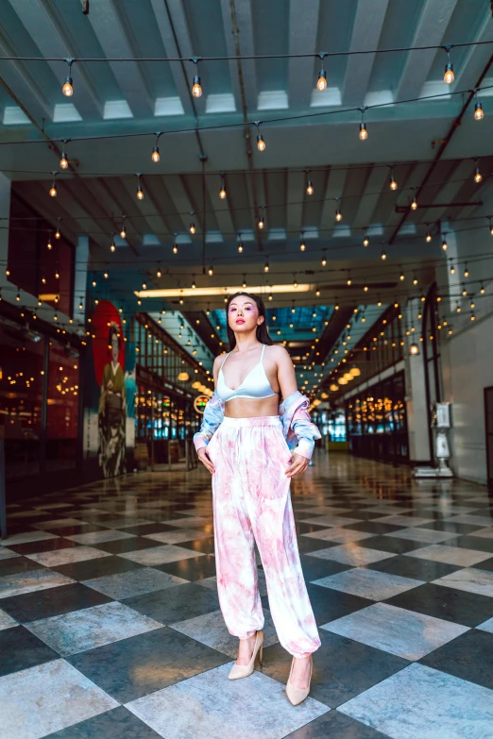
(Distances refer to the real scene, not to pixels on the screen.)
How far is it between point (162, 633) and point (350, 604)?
1.00 m

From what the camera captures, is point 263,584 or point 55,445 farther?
point 55,445

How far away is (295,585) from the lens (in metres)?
1.78

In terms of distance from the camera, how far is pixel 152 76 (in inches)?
223

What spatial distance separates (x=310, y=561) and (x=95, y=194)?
676 cm

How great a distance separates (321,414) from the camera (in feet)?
156

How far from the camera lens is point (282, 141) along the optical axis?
21.0 feet

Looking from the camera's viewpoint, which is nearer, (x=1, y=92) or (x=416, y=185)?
(x=1, y=92)

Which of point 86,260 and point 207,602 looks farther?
point 86,260

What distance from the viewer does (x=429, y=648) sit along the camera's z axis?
210 centimetres

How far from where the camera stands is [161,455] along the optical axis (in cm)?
1512

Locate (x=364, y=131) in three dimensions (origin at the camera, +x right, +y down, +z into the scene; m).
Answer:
(1.17, -2.36, 5.05)

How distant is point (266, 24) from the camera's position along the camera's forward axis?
498 centimetres

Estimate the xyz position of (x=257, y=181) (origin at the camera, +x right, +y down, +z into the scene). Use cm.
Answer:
(17, -294, 795)

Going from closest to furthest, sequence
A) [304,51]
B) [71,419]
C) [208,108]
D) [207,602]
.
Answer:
[207,602] → [304,51] → [208,108] → [71,419]

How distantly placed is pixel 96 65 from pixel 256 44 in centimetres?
176

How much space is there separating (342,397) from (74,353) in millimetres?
21740

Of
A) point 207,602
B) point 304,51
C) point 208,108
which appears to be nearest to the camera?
point 207,602

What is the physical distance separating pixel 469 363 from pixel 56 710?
361 inches

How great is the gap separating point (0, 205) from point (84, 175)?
1.26m

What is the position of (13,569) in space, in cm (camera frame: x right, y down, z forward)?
(-158, 136, 345)

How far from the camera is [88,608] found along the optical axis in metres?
2.64

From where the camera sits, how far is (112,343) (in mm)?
11742
